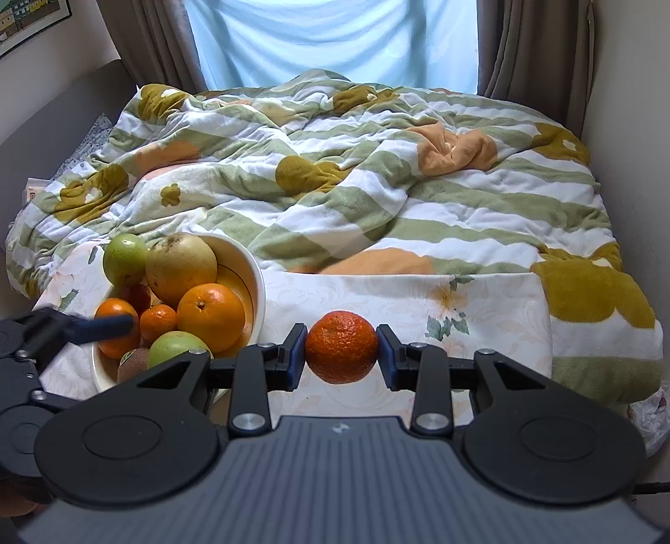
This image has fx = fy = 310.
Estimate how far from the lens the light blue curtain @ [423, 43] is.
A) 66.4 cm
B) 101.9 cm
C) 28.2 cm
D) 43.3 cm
B)
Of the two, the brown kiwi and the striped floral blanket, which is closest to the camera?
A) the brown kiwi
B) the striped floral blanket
A)
